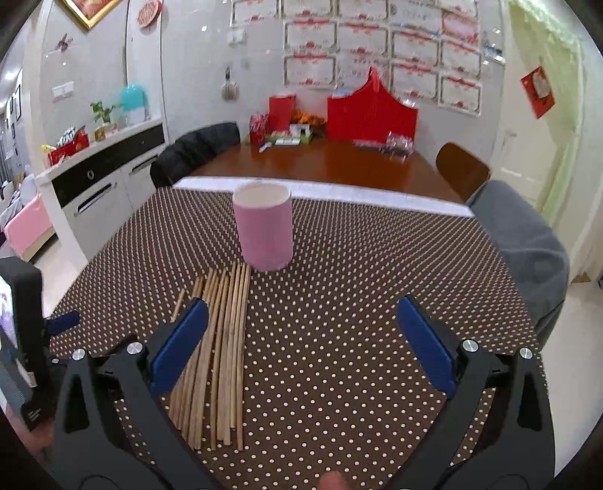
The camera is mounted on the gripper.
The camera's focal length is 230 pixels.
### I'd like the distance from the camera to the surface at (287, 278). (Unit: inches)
12.7 in.

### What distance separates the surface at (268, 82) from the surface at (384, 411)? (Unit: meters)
1.312 m.

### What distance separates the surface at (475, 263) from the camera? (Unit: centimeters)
33.6 cm.

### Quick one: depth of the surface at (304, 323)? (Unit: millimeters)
263 mm.

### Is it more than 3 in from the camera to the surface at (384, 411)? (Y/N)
Y.

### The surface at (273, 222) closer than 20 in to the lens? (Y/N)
Y.

